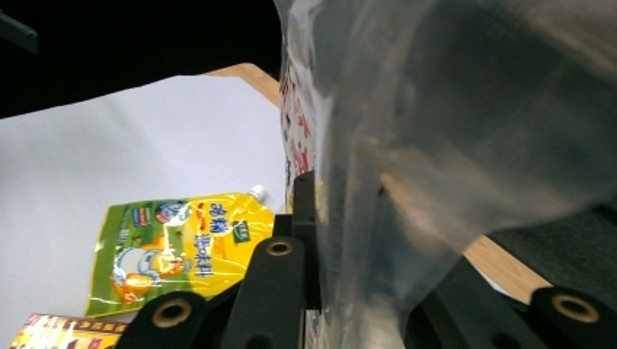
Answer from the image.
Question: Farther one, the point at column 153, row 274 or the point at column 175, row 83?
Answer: The point at column 175, row 83

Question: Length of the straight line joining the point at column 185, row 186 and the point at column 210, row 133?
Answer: 125 millimetres

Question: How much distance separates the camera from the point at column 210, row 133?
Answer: 535 millimetres

